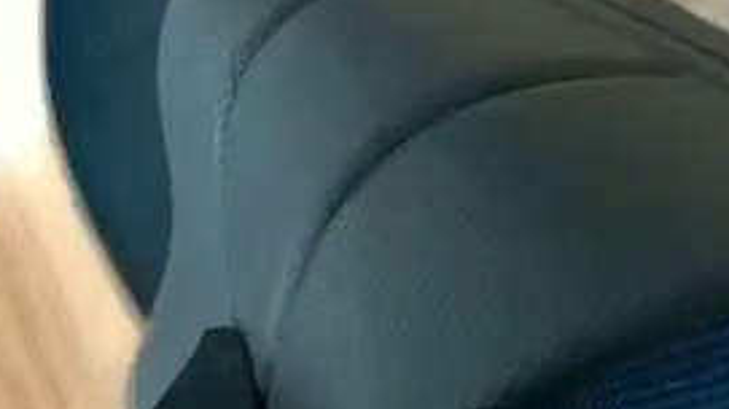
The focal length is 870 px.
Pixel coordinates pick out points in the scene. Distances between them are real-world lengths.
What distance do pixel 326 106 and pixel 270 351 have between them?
2.7cm

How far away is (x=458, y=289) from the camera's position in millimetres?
77

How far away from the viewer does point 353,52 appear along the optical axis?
10.0 cm

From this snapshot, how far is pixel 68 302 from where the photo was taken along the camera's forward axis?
20.9 centimetres

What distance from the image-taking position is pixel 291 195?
9.4cm

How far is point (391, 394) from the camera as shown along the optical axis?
74 mm

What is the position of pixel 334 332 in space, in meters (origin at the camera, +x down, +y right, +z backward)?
(0.012, -0.003, -0.081)

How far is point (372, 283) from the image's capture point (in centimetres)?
8.1

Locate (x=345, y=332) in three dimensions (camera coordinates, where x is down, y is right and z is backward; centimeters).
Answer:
(1.2, -0.2, -8.0)

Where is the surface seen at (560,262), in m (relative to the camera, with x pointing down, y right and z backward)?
(0.005, 0.016, -0.076)

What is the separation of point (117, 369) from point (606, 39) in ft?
0.457

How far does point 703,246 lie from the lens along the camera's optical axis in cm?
7.6

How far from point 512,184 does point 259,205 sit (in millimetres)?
30

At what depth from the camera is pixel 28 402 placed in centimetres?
21.8

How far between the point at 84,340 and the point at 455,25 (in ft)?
0.461

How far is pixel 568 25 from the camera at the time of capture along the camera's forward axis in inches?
4.15
